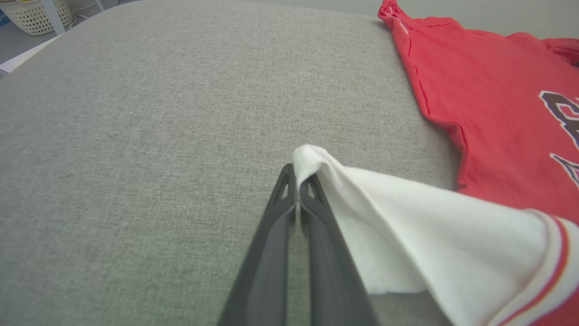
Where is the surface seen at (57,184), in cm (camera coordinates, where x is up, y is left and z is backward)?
(-1.7, 13.5, -12.3)

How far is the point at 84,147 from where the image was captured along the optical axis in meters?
0.137

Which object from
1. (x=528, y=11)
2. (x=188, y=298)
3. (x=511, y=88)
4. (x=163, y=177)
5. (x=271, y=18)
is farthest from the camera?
(x=528, y=11)

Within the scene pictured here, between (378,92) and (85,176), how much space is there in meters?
0.210

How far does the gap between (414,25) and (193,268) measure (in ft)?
1.038

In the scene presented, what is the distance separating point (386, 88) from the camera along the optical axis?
0.183 m

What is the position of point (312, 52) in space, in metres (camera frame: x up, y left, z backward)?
(0.099, -0.023, -0.209)

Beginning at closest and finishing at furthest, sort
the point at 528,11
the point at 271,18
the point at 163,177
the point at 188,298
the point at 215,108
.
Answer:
the point at 188,298 < the point at 163,177 < the point at 215,108 < the point at 271,18 < the point at 528,11

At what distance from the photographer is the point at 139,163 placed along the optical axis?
132 mm

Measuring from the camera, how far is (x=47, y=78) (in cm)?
18.1

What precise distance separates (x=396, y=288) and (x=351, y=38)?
22.9cm

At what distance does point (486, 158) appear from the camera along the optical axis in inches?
5.37

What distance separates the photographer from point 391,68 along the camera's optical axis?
20.0cm

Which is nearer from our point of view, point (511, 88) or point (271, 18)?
point (511, 88)

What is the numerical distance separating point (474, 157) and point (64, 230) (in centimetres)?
23.8

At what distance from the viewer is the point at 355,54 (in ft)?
0.693

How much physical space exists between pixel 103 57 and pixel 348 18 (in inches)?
10.65

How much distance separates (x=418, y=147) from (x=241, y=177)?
0.389ft

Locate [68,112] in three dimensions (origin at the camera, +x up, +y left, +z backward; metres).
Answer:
(0.031, 0.161, -0.154)

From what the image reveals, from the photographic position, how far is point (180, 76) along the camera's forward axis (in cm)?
17.9

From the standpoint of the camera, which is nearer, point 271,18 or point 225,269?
point 225,269

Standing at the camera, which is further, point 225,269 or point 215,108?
point 215,108

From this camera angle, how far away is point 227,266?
0.344 feet
